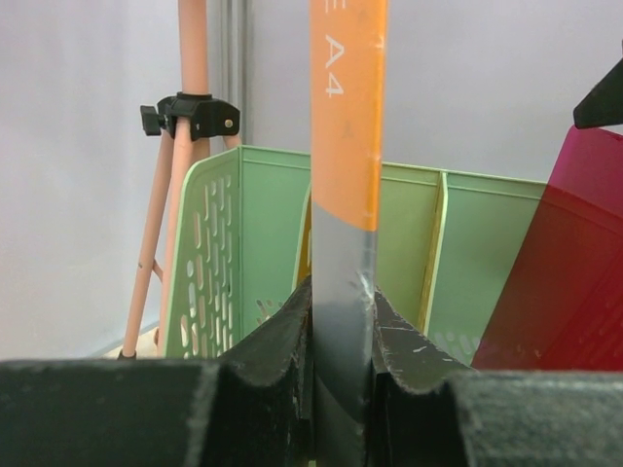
[request] camera to point x=535, y=229 distance pls
Answer in inches. Just the number.
[reply] 11.0
[request] Tell me the distance between point x=601, y=70 and point x=94, y=296. Answer in inches. Just the number.
[reply] 24.2
[request] How far is point x=535, y=229 from point x=506, y=139, in inches? Just the number.
[reply] 8.1
[request] Need to know if point x=509, y=263 is further from the camera than point x=94, y=296.
[reply] No
[request] So how far is point x=43, y=156 from point x=509, y=263, in inches? Just the number.
[reply] 18.2
